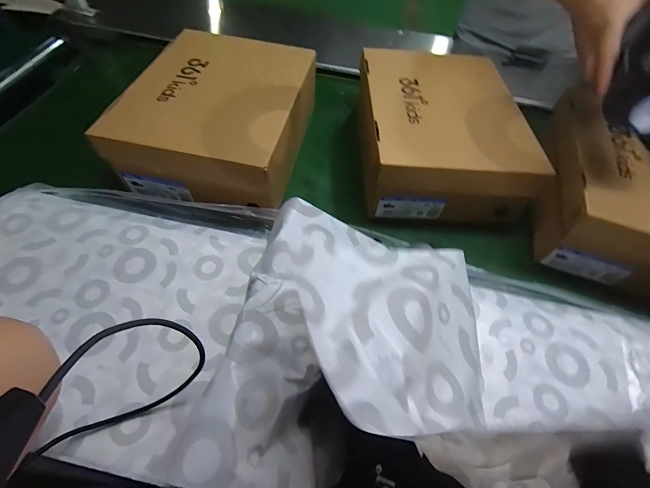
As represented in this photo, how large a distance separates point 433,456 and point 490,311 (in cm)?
26.9

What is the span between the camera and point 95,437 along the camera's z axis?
11.27 inches

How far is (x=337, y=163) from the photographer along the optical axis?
0.592 meters

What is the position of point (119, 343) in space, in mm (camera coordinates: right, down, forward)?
(-214, 103, 330)

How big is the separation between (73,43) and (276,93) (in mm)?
557

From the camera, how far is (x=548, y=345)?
0.364 m

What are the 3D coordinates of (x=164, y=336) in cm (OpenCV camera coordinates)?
(-17.4, 9.9, 34.3)

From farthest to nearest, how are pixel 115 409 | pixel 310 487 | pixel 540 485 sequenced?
1. pixel 115 409
2. pixel 310 487
3. pixel 540 485

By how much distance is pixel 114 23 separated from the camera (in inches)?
30.82

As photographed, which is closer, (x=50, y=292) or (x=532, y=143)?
(x=50, y=292)

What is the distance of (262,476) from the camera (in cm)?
22.0

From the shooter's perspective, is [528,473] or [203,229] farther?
[203,229]

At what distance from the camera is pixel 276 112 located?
1.516ft

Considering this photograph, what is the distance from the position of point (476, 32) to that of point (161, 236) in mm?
810

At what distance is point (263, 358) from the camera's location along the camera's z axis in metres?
0.253

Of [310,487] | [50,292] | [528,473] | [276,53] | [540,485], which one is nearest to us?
[528,473]

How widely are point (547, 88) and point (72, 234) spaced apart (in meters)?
0.936

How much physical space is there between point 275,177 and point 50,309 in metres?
0.305

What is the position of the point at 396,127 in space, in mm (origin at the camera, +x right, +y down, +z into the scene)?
(104, -170, 464)

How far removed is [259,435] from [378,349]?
0.378 feet

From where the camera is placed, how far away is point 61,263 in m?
0.370

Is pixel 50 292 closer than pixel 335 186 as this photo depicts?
Yes

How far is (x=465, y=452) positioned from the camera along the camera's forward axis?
16.5 cm
